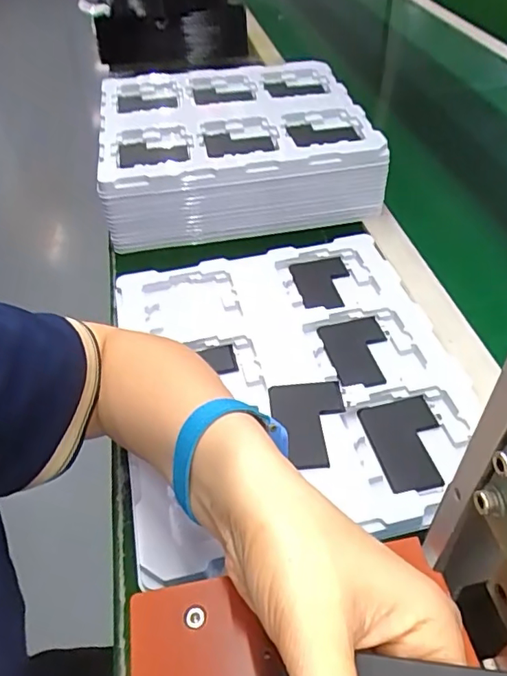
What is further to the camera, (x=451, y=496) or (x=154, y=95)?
(x=154, y=95)

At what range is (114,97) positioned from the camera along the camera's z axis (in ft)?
2.30

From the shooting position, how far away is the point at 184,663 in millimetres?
221

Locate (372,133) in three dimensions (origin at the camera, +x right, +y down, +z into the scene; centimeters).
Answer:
(13.5, -23.3, 60.6)

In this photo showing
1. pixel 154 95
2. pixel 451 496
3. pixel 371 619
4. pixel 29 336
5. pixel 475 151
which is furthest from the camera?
pixel 475 151

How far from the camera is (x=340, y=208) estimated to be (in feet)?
2.04

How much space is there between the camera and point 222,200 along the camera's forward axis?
1.931 feet

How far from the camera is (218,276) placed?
1.814 ft

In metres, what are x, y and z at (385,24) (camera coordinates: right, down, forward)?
(0.319, -0.757, 1.284)

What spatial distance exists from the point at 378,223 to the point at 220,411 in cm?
43.9

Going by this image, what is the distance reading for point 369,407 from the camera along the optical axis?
0.43 meters

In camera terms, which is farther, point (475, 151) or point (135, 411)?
point (475, 151)

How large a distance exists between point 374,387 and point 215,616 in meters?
0.25

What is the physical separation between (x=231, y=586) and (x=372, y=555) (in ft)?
0.28

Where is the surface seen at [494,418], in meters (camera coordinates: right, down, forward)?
(0.078, 0.026, 0.172)

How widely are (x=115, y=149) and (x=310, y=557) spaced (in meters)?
0.55

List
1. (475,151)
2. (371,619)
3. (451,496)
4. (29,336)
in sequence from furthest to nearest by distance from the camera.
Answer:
1. (475,151)
2. (29,336)
3. (451,496)
4. (371,619)

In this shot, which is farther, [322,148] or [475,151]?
[475,151]

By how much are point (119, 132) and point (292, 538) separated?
57.2cm

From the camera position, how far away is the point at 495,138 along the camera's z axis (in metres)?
0.95

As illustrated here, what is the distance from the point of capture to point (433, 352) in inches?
18.24

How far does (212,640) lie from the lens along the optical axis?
22.8cm

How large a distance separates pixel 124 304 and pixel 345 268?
0.23m
